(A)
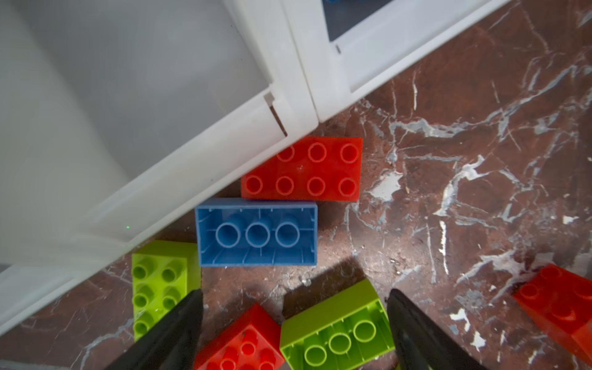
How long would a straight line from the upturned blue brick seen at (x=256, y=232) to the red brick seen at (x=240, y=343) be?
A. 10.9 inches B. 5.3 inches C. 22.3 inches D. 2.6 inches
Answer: D
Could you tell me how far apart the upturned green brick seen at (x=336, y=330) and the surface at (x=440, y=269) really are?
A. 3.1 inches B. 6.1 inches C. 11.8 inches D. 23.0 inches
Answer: A
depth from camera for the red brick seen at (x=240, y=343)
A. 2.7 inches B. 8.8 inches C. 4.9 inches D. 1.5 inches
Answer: C
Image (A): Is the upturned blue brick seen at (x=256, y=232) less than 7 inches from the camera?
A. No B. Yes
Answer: B
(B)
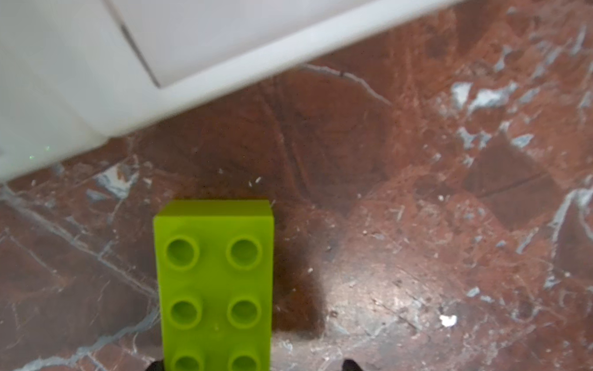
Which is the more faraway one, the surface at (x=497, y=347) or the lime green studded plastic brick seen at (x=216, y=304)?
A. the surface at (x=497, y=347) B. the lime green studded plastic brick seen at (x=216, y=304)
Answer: A
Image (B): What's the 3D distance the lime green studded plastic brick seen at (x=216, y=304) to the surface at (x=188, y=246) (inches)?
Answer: 0.7 inches
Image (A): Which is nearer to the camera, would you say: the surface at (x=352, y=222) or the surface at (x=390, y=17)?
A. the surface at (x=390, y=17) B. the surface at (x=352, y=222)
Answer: A
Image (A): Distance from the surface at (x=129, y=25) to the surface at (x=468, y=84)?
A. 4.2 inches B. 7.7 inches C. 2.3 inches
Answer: B
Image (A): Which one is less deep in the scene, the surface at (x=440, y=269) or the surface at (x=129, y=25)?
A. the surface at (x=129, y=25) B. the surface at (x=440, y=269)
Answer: A
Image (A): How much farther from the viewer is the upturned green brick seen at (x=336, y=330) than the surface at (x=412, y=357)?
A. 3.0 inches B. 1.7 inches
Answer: B
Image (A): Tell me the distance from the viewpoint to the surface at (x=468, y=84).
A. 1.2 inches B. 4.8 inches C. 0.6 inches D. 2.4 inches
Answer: B
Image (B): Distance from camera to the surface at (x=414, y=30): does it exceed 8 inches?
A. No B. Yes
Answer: A
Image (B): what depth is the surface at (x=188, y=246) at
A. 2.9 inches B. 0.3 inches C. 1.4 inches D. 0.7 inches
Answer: A
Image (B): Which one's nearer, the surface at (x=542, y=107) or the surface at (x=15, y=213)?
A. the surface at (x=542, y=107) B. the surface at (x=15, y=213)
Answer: B
